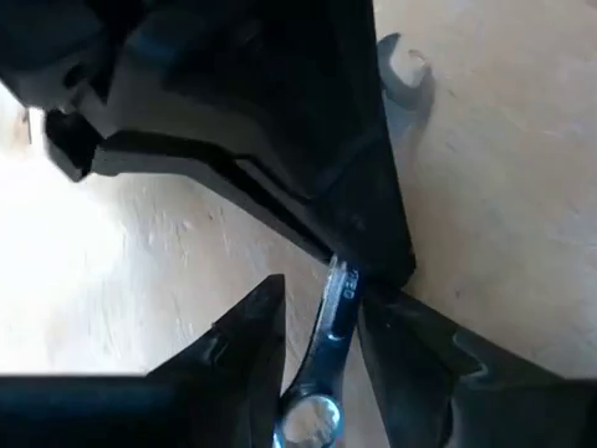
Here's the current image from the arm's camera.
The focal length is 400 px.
- i need the depth for pixel <96, 188>
Measure in millimetres. Tell me briefly.
- 152 millimeters or so.
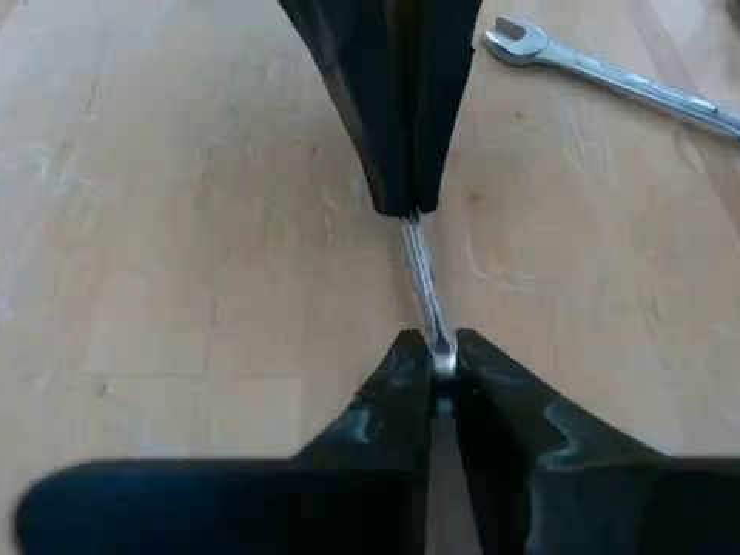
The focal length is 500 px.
- i need the depth for pixel <174, 318>
Measure in millimetres. Tell me briefly.
- 100 millimeters or so.
